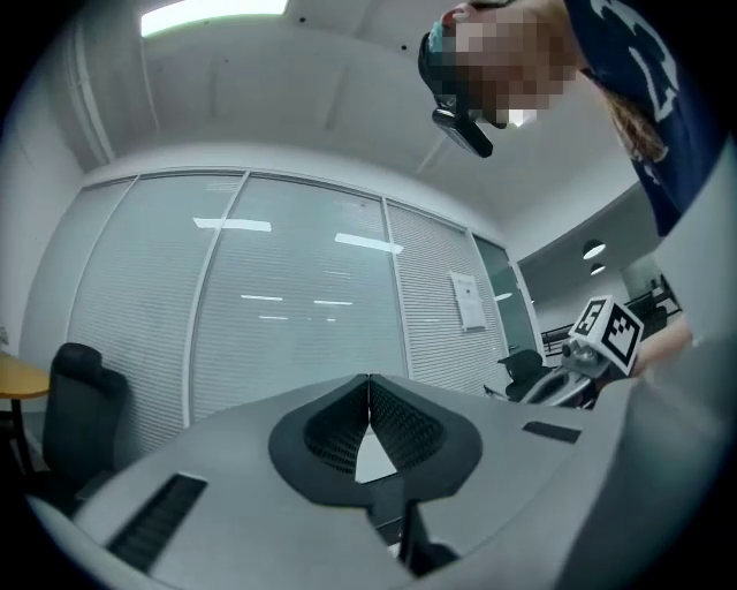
The z-distance from the camera to the spot at (x=226, y=239) is 30 inches.
Along the camera's viewing axis, the spot at (x=507, y=352) is 51 inches out.
The spot at (x=253, y=247) sits 32 inches from the camera.
The distance separating the spot at (x=226, y=239) and the spot at (x=443, y=175) is roughly 105 inches.
The depth of the spot at (x=449, y=350) is 42 inches.
